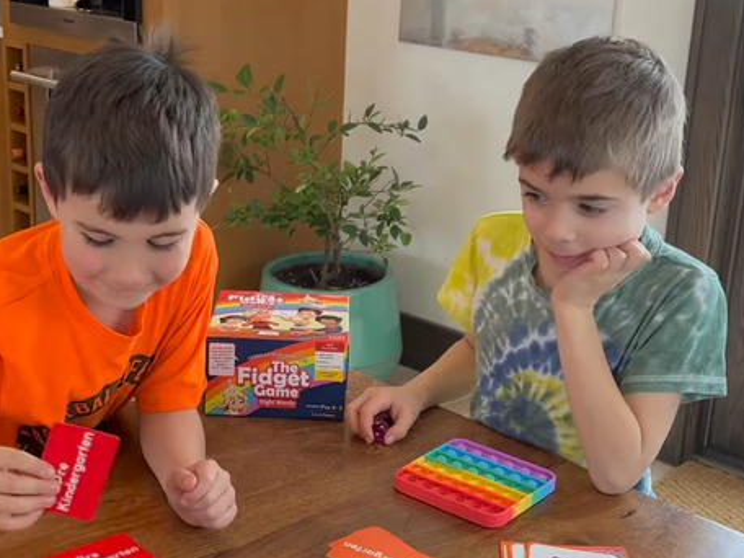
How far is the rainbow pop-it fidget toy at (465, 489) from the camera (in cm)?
112.0
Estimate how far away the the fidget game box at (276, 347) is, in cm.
128.3
